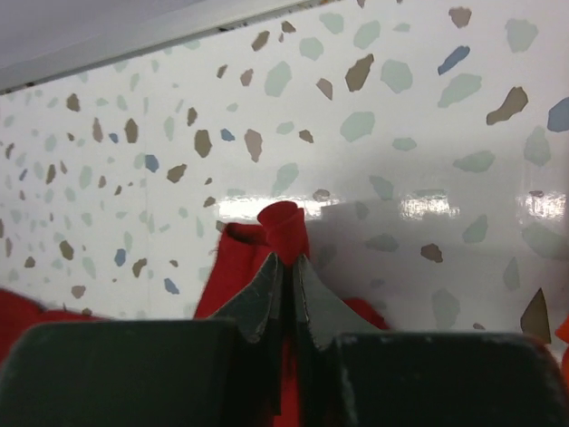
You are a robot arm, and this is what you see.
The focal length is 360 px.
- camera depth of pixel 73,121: 30.5 cm
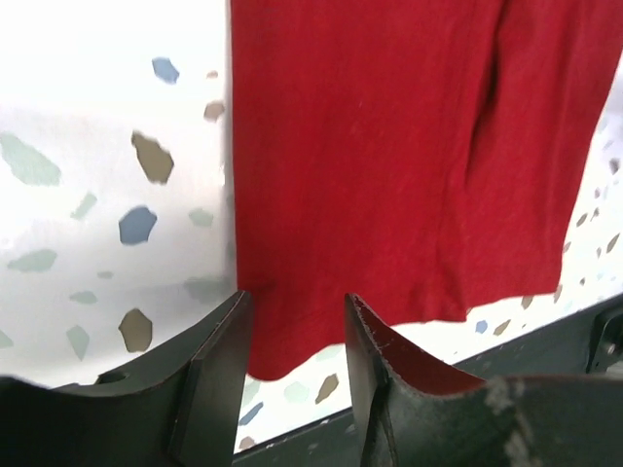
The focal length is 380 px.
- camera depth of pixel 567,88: 22.0 cm
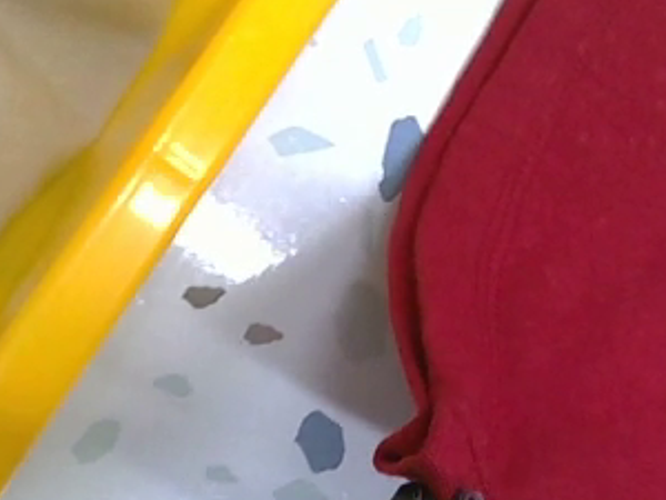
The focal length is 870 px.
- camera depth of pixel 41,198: 17.9 cm
